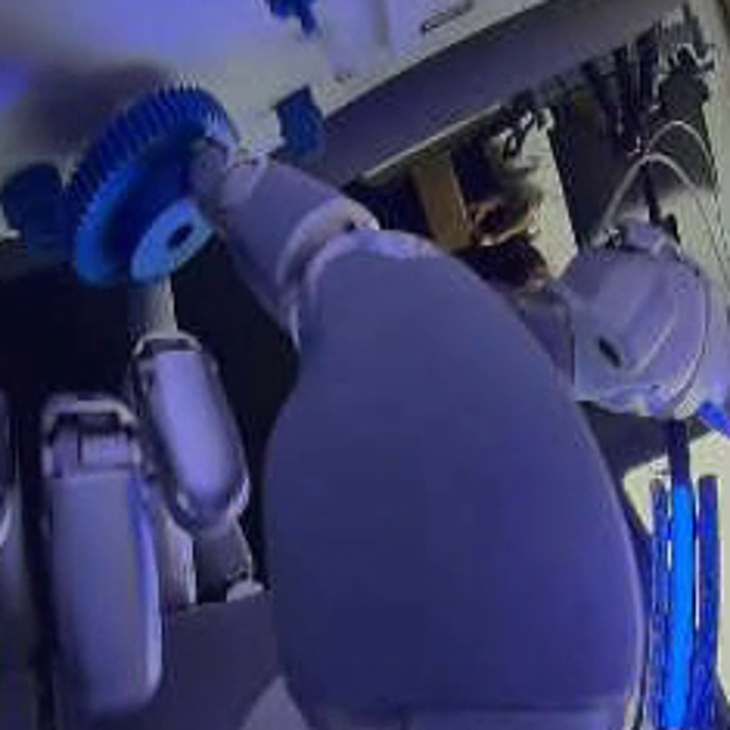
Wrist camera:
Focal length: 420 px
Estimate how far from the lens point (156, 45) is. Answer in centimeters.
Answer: It's 9.1 cm away.
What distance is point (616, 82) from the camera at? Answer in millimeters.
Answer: It's 620 mm away.
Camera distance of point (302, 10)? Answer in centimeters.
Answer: 8.7 cm.
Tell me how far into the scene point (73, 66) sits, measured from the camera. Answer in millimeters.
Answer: Roughly 76 mm from the viewpoint.
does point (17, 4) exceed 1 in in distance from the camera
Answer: Yes.
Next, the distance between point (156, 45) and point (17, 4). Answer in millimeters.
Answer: Straight line: 46 mm.
